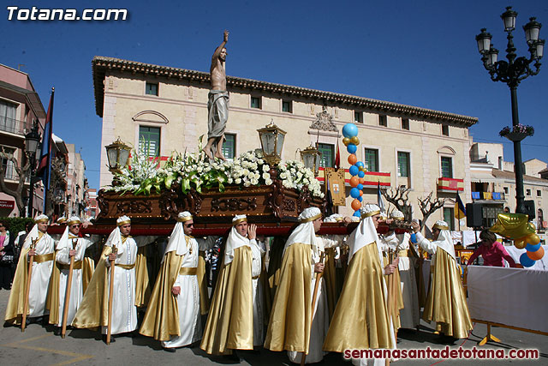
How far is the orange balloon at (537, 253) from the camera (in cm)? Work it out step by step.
Edge pixels: (528, 256), (544, 250)
True size ≈ 30.2 cm
Size in pixels = √((544 - 528)² + (256 - 250)²) = 17 px
Focal length ≈ 400 px
Depth = focal length · true size / size in pixels = 400 · 30.2 / 17 = 710.6 cm
